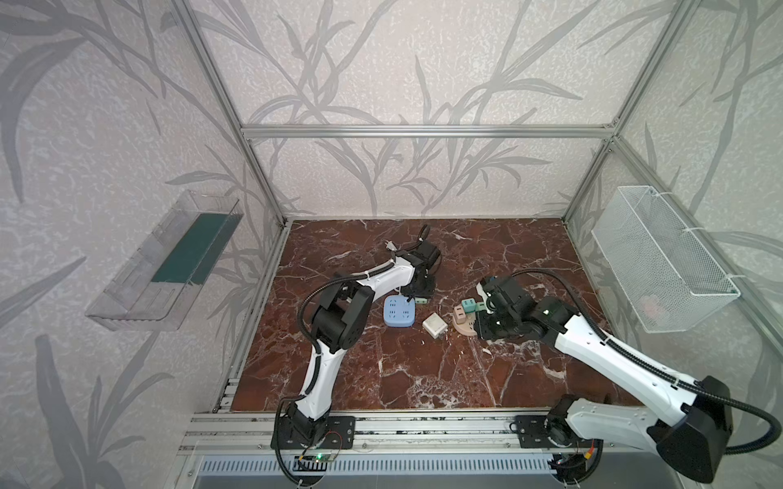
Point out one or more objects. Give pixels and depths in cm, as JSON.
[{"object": "white plug adapter", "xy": [434, 324], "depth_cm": 91.5}, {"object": "aluminium frame", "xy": [346, 433], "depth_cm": 74.7}]
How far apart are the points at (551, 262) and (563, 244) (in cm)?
12.0
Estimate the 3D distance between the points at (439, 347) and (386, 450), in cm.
29.4
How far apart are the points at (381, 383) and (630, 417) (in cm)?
56.7
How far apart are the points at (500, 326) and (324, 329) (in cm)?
36.7
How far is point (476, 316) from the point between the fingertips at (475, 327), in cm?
10.5
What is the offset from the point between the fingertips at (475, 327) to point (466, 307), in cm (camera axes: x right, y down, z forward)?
-0.2, -2.9, 12.0
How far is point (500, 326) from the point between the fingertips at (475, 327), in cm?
14.4
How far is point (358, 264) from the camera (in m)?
1.10
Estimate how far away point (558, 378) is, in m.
0.84
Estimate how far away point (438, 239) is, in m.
1.17
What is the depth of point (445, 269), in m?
1.08
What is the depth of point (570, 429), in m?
0.64
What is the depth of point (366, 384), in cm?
83.2
